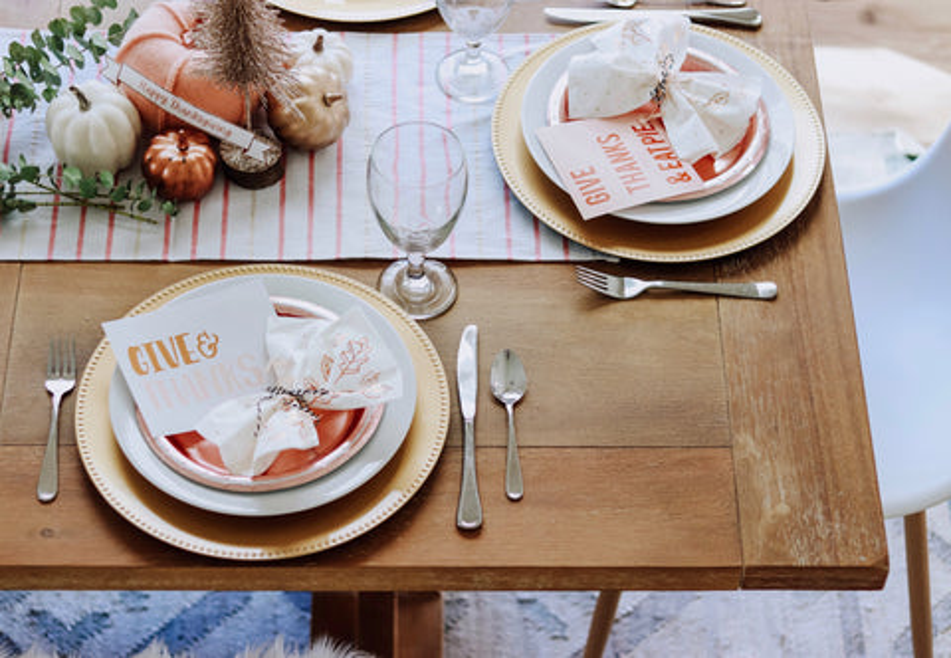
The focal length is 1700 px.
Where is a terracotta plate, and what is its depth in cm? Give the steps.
Position in the image: (290, 460)
Opposite edges: (177, 470), (383, 405)
Size in pixels = √((383 − 177)² + (470 − 405)²) = 216 px
Physical size ≈ 19.1 cm
Distance from the camera = focal length × physical size ÷ size in pixels = 1700 × 19.1 ÷ 216 = 150.3 cm
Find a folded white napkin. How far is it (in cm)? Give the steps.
Position in the image: (304, 389)
Opposite edges: (220, 450), (377, 335)
Size in pixels = √((377 − 220)² + (450 − 335)²) = 195 px
Physical size ≈ 17.3 cm
Distance from the camera = focal length × physical size ÷ size in pixels = 1700 × 17.3 ÷ 195 = 150.8 cm
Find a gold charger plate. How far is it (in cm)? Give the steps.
Position in the image: (266, 528)
Opposite edges: (88, 472), (448, 425)
Size in pixels = √((448 − 88)² + (472 − 425)²) = 363 px
Physical size ≈ 31.8 cm
Distance from the camera = focal length × physical size ÷ size in pixels = 1700 × 31.8 ÷ 363 = 148.9 cm
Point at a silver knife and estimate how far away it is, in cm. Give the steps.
Position in the image: (694, 14)
Opposite edges: (545, 14), (761, 16)
Size in pixels = √((761 − 545)² + (16 − 14)²) = 216 px
Physical size ≈ 24.0 cm
Distance from the camera = focal length × physical size ÷ size in pixels = 1700 × 24.0 ÷ 216 = 188.9 cm
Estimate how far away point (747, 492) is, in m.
1.526
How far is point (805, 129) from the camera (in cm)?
178.8
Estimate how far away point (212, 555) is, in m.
1.455
